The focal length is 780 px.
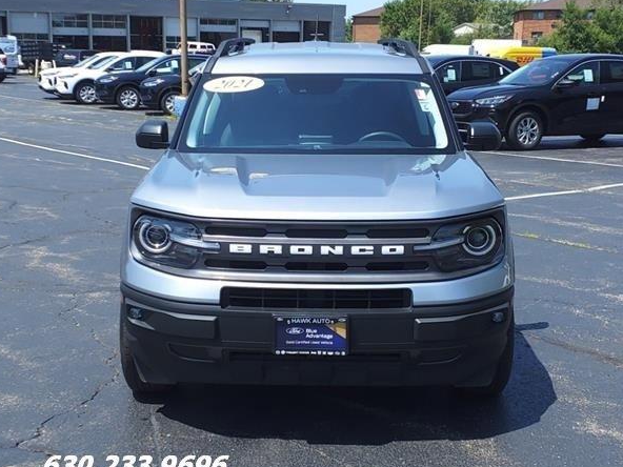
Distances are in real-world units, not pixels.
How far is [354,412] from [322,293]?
1010mm

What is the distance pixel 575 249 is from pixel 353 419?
4183 millimetres

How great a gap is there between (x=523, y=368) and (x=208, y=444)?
1961 mm

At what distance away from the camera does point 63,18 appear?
62.2 metres

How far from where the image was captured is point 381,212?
3293mm

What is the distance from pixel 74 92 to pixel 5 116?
4.59 meters

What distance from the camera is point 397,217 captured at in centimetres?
329

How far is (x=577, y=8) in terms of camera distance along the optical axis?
2199 inches

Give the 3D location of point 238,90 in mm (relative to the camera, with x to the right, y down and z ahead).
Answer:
(-446, -871, 4734)

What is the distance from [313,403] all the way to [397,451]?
2.09 feet

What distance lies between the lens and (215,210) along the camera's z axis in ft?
10.8

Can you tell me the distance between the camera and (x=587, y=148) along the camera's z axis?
16.0m

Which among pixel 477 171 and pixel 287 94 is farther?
pixel 287 94

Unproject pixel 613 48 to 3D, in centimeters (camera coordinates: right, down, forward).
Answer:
(2104, -1289, 5432)

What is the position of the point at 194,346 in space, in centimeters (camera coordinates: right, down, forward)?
(-50, 49, 333)

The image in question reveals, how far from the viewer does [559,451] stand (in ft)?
11.9

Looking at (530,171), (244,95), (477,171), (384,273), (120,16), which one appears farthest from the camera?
(120,16)

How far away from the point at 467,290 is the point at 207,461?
1.39m

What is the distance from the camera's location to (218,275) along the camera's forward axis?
3.29 metres

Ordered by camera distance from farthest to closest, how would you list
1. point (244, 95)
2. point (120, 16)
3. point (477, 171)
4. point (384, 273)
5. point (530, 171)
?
point (120, 16) → point (530, 171) → point (244, 95) → point (477, 171) → point (384, 273)

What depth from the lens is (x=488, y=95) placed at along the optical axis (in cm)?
1477

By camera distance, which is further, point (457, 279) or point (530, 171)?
point (530, 171)

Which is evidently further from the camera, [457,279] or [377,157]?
[377,157]
